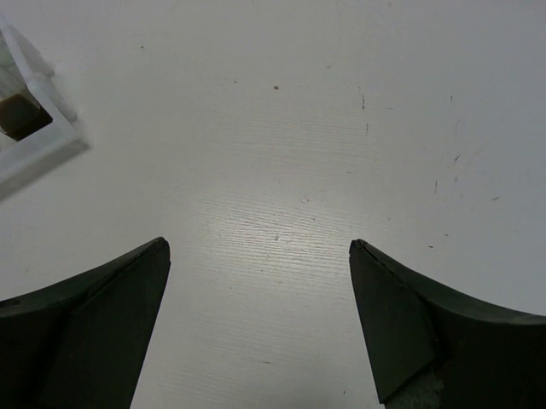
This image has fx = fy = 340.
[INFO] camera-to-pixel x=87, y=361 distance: 8.3 cm
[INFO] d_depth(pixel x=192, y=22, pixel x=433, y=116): 7.8 cm
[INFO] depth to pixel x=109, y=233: 39.3 cm
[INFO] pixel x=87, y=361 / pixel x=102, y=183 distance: 37.7 cm
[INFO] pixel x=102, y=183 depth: 41.4 cm
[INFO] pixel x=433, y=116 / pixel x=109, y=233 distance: 41.1 cm
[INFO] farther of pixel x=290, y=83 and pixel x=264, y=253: pixel x=290, y=83
